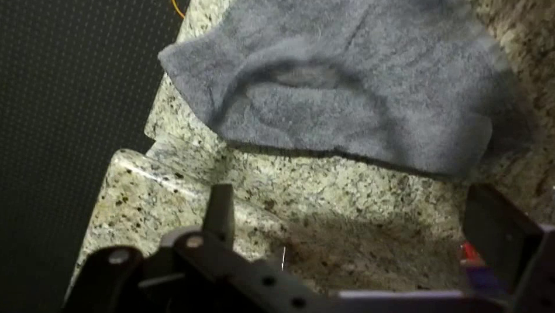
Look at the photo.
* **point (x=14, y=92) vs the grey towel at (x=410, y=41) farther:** Point (x=14, y=92).
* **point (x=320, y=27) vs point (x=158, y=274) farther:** Point (x=320, y=27).
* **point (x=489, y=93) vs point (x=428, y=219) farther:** Point (x=428, y=219).
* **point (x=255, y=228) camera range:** 50.9 cm.
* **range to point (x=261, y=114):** 47.6 cm.
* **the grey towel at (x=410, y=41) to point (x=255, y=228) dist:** 27.8 cm.
